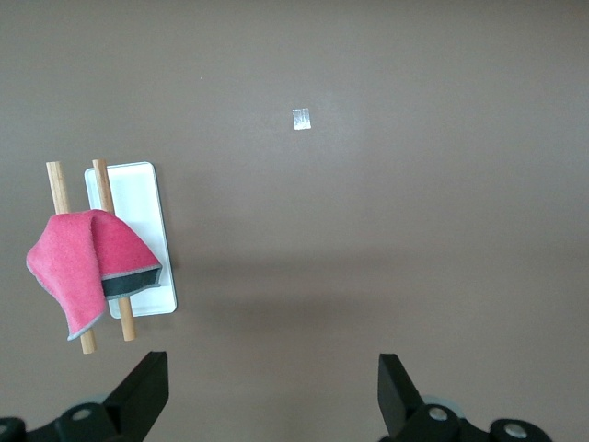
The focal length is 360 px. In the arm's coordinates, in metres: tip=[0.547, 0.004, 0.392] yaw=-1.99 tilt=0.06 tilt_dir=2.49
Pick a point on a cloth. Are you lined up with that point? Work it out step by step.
Cloth: pixel (88, 262)
Going straight down, the gripper lands at: (294, 227)
Error right in the picture ≈ -0.239 m
Error up in the picture ≈ -0.016 m
Picture right, in the arm's axes = (cos(yaw), sin(yaw)) = (cos(-1.99), sin(-1.99)) = (-0.407, -0.913)
Picture up, in the arm's axes = (-sin(yaw), cos(yaw)) = (0.913, -0.407)
Move = error right × picture right + error up × picture up = -0.239 × (-0.407, -0.913) + (-0.016) × (0.913, -0.407) = (0.083, 0.225) m
Target = tip + move = (0.547, 0.004) + (0.083, 0.225) = (0.630, 0.229) m
Length of the move = √(0.083² + 0.225²) = 0.240 m
Lined up (within 0.02 m)? 0.240 ≥ 0.02, so no
